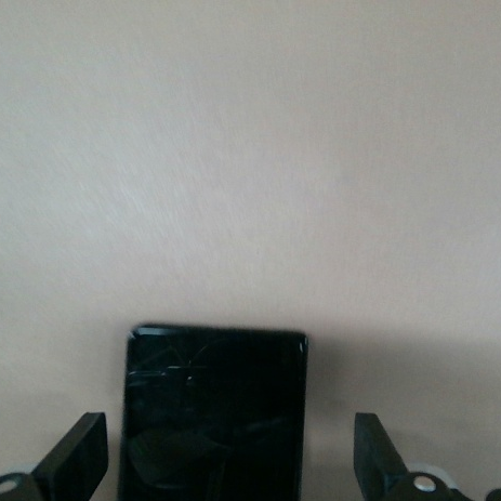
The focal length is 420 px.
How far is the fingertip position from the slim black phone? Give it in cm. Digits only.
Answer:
2
